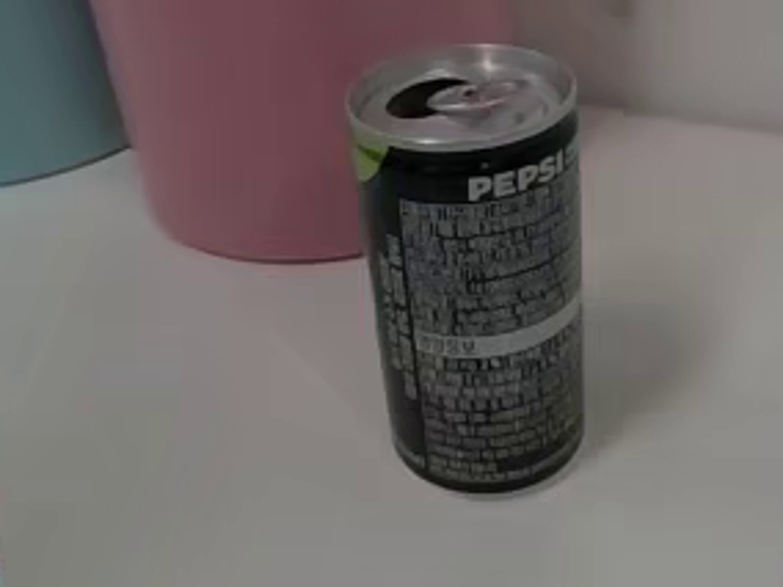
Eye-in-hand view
[request] is the aluminum can thinner than 9 centimetres across
(Y/N)
[reply] Y
[request] How long does the aluminum can measure from end to end? Round it. Write numbers in words.
[reply] eleven centimetres
